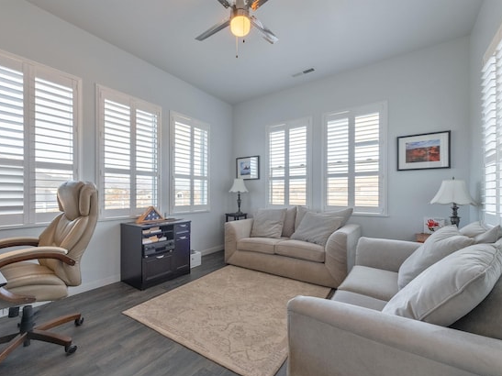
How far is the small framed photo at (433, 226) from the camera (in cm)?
287.5
